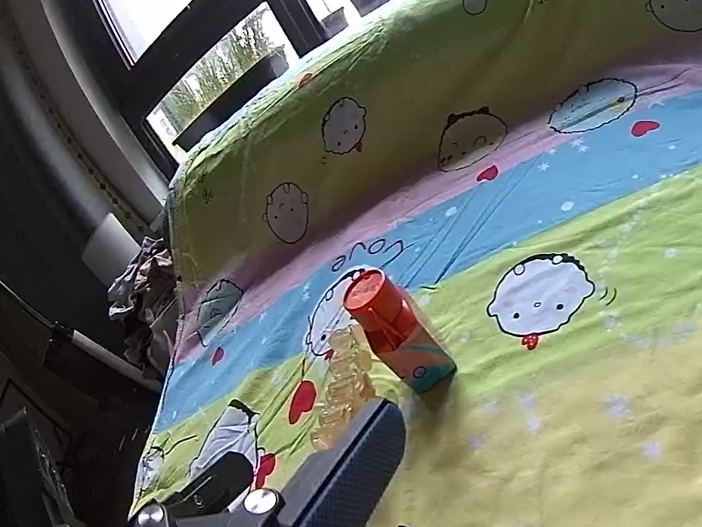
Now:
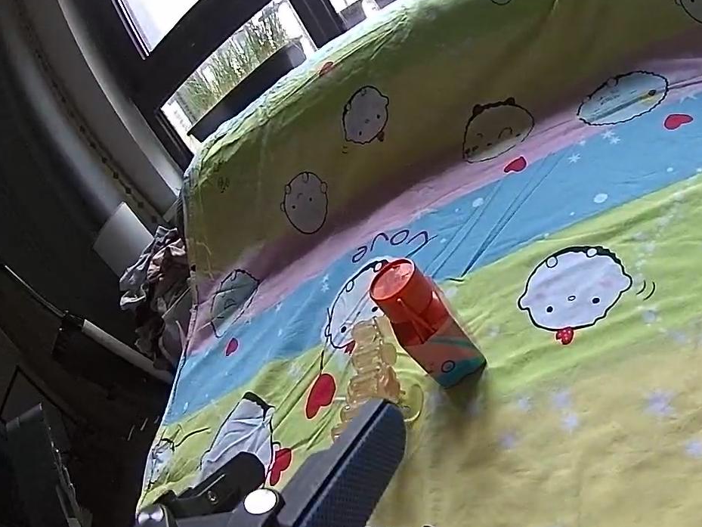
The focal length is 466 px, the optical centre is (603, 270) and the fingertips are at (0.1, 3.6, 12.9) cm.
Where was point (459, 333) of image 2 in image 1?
[429, 341]
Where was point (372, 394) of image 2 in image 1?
[349, 399]
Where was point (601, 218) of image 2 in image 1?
[567, 226]
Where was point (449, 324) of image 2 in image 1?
[418, 332]
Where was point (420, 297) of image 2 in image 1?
[390, 306]
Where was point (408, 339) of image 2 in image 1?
[380, 346]
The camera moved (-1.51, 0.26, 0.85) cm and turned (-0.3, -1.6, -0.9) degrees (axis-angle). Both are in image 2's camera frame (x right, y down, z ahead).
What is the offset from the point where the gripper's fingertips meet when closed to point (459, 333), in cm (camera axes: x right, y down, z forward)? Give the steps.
In image 1: (429, 341)
Lens distortion: too large to triangulate
Estimated depth ≈ 26.8 cm
Right of the camera ≈ -8.7 cm
Down from the camera ≈ 3.8 cm
Offset = (right, down, depth) - fingertips = (-8.7, 3.8, 26.8) - (0.1, 3.6, 12.9) = (-8.8, 0.2, 13.9) cm
Between the fingers? no
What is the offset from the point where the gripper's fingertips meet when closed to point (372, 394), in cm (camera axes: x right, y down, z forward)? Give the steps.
In image 1: (349, 399)
Lens distortion: too large to triangulate
Estimated depth ≈ 25.8 cm
Right of the camera ≈ -14.4 cm
Down from the camera ≈ 7.8 cm
Offset = (right, down, depth) - fingertips = (-14.4, 7.8, 25.8) - (0.1, 3.6, 12.9) = (-14.5, 4.2, 12.9) cm
Between the fingers? no
